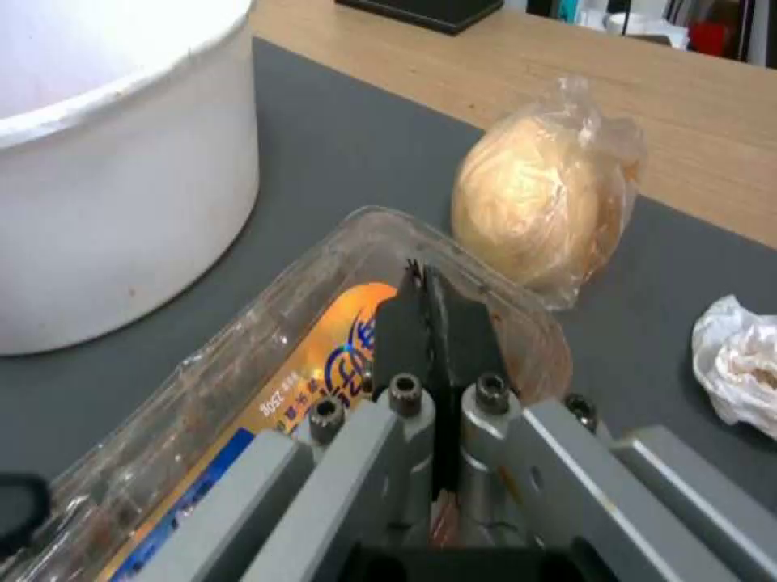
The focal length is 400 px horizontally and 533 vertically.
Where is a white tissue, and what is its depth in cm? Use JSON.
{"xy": [735, 340], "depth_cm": 16.2}
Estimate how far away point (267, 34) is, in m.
0.47
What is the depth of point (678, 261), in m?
0.22
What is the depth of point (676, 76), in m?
0.37
